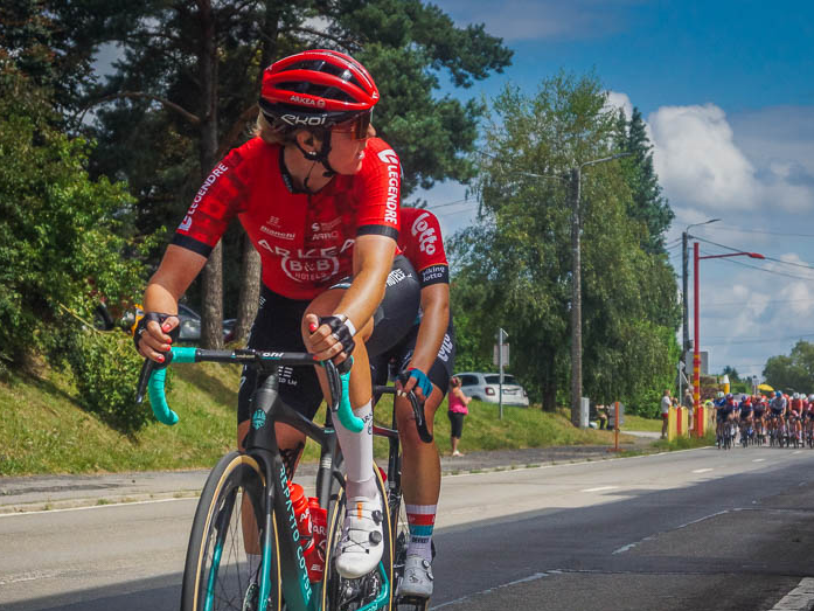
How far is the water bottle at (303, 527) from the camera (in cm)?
402.7
